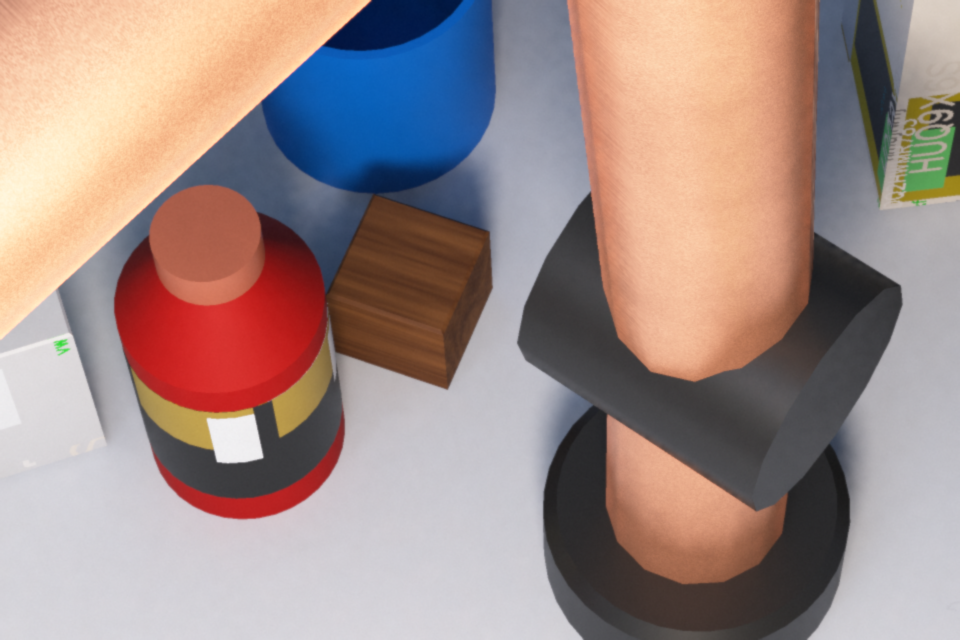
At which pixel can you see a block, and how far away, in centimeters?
[410, 291], 91.8 centimeters

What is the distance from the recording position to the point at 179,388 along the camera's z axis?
2.800 feet

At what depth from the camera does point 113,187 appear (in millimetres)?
467

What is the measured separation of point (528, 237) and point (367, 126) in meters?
0.07

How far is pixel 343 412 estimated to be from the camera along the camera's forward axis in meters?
0.94

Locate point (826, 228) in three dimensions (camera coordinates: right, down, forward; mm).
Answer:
(108, -28, 967)

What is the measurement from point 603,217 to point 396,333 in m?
0.23

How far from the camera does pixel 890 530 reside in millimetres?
918

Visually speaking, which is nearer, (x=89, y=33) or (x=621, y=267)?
(x=89, y=33)

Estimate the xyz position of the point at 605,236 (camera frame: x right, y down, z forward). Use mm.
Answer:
(29, -19, 716)

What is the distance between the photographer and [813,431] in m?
0.79

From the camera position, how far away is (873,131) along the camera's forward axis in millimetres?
962

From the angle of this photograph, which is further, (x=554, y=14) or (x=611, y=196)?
(x=554, y=14)

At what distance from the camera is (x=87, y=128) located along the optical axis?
459 mm

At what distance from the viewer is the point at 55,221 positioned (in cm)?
46.4

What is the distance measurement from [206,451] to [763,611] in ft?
0.54

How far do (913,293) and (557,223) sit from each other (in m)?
0.11

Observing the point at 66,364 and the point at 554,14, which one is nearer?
the point at 66,364
